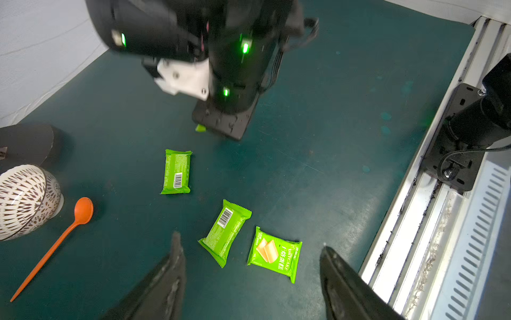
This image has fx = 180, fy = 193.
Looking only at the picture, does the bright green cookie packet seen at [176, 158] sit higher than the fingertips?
Yes.
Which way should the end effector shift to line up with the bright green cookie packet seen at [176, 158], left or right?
The answer is left.
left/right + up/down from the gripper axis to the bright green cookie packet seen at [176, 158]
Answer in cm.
It's 14.0 centimetres to the left and 6.7 centimetres down.
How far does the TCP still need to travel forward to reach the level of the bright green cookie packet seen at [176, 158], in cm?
About 23.1 centimetres, forward only.
